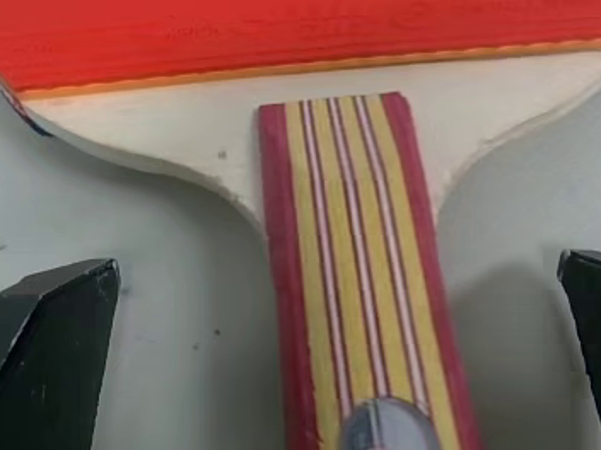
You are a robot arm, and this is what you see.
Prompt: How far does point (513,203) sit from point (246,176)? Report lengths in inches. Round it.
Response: ~2 in

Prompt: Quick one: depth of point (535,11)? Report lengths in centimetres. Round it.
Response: It's roughly 12 cm from the lens.

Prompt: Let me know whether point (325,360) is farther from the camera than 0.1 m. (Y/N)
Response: N.

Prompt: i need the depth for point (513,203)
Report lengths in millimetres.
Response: 125 mm, roughly.

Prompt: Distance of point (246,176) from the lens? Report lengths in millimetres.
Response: It's roughly 102 mm from the lens.

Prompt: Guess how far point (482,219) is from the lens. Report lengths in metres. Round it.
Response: Point (482,219) sits about 0.12 m away.

